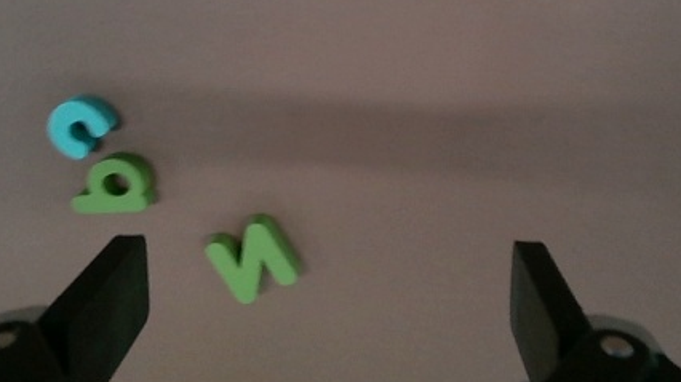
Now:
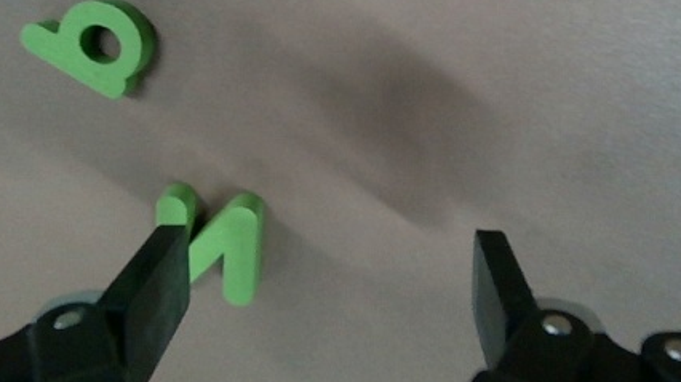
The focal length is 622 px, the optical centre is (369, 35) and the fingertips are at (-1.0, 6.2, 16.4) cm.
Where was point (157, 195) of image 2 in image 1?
[204, 248]
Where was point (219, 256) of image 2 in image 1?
[260, 262]
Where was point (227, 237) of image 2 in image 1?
[256, 248]
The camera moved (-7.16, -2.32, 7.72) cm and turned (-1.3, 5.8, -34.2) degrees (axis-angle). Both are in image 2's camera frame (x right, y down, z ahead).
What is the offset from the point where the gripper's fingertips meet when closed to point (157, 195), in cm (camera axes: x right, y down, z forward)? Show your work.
In image 1: (204, 248)
Lens distortion: small
With the camera's turn undone = (204, 248) rotated by (1.3, -5.8, 34.2) degrees = (47, 89)
Parallax in x = 47 - 157 = -110 px
Pixels from centre = 47 - 369 = -322 px
Depth = (focal length * move right - pixels from centre * move ahead) / parallax = (622 * (-7.16) - (-322) * 7.72) / (-110) = (-4453.52 - (-2485.84)) / (-110) = -1967.68 / (-110) = 17.9 cm
Right of the camera = (x - centre x) * depth / focal length = (157 - 369) * 17.9 / 622 = -6.1 cm
Down from the camera = (y - centre y) * depth / focal length = (195 - 35) * 17.9 / 622 = 4.6 cm
Offset = (right, down, depth) - fingertips = (-6.1, 4.6, 17.9) - (-1.0, 6.2, 16.4) = (-5.1, -1.6, 1.5) cm
Would the fingertips close on that exact spot? no
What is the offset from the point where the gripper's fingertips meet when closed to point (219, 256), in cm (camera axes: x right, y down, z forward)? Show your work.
In image 1: (260, 262)
Lens distortion: small
With the camera's turn undone = (260, 262) rotated by (1.3, -5.8, 34.2) degrees = (89, 133)
Parallax in x = 89 - 219 = -130 px
Pixels from centre = 89 - 369 = -280 px
Depth = (focal length * move right - pixels from centre * move ahead) / parallax = (622 * (-7.16) - (-280) * 7.72) / (-130) = (-4453.52 - (-2161.6)) / (-130) = -2291.92 / (-130) = 17.6 cm
Right of the camera = (x - centre x) * depth / focal length = (219 - 369) * 17.6 / 622 = -4.2 cm
Down from the camera = (y - centre y) * depth / focal length = (256 - 35) * 17.6 / 622 = 6.3 cm
Offset = (right, down, depth) - fingertips = (-4.2, 6.3, 17.6) - (-1.0, 6.2, 16.4) = (-3.2, 0.1, 1.2) cm
Would the fingertips close on that exact spot? maybe
